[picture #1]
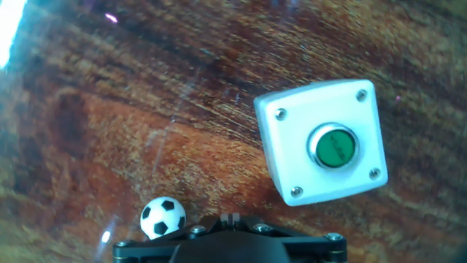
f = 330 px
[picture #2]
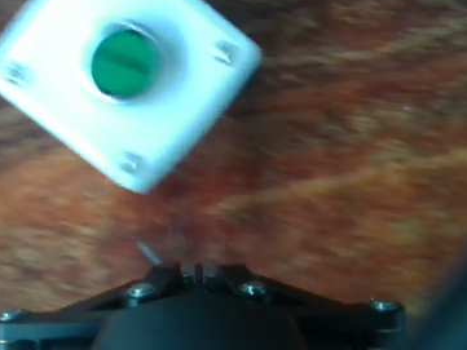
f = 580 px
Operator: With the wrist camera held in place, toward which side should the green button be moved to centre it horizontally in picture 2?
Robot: Right
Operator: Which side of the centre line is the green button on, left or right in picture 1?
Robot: Right
